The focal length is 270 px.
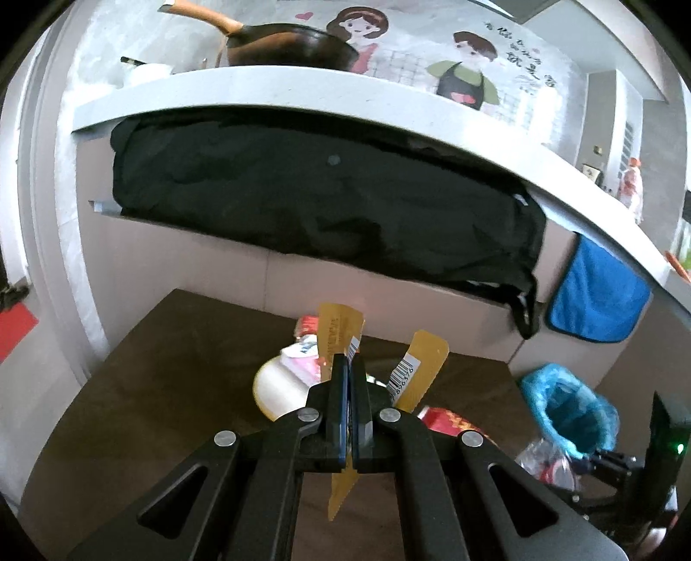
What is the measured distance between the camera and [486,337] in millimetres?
389

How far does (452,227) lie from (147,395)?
40.5 cm

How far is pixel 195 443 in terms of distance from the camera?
0.19 m

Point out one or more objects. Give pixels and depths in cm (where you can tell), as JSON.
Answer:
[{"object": "pale round roll", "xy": [276, 388], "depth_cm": 25.7}, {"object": "yellow wrapper", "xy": [340, 332]}, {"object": "black cloth", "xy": [319, 190], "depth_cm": 28.9}, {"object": "red packet", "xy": [449, 420], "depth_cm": 21.9}, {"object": "pan", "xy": [294, 47]}, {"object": "brown table", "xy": [172, 371], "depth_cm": 24.8}]

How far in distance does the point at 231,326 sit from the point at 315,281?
5.30 inches

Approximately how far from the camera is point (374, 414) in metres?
0.08

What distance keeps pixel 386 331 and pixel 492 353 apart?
19.9 centimetres

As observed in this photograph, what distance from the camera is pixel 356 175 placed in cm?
28.2

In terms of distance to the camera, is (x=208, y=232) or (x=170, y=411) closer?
(x=170, y=411)

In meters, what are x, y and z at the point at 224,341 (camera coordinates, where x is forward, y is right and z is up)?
(0.314, -0.156, -0.065)

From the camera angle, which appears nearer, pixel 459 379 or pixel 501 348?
pixel 459 379

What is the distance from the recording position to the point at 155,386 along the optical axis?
223 mm

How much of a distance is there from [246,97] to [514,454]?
54.2 cm

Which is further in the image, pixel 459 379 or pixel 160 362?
pixel 459 379

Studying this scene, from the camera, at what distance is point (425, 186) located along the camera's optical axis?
28.6cm

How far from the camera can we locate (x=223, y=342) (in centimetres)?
31.2

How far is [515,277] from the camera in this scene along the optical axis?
0.32 meters

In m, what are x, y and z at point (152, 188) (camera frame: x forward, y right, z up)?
(0.297, -0.288, 0.154)
